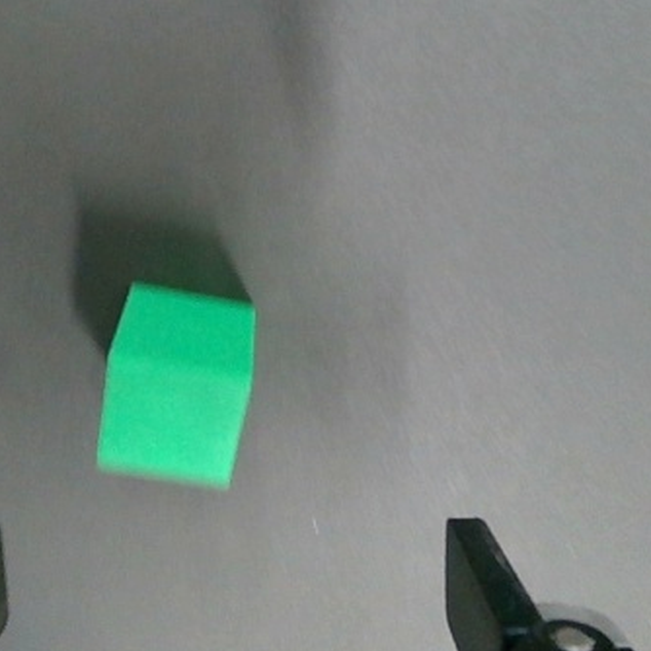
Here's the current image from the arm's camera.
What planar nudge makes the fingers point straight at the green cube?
Move 1cm to the left and 4cm up to align with the green cube.
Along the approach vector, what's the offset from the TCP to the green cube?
About 2cm.
